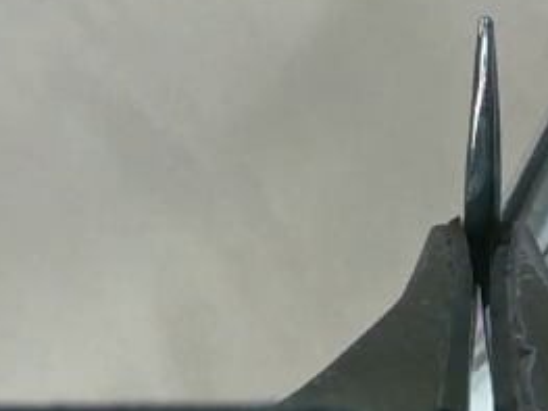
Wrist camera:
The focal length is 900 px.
Guess how far the spot at pixel column 484, row 199 is from the lens. Tell me briefly.

About 13.7cm.

Camera distance of the spot at pixel column 380, row 359? Tell me briefly.

9.0cm.

What's the camera depth reading for the spot at pixel column 442, row 249? Tell me briefly.

That's 12.7cm.

Given 20cm, is the spot at pixel column 109, row 76 nearer the camera than that? Yes or no?

no

What's the additional depth of the spot at pixel column 228, row 226 compared with the spot at pixel column 524, row 9? Tell me briefly.

About 4.9cm.

What's the camera depth reading for the spot at pixel column 309, row 257? Tell me briefly.

Depth: 32.5cm.

Measure the spot at pixel column 228, row 226 to the spot at pixel column 524, row 9, straight line. Tell me briefly.

Roughly 13.1cm.

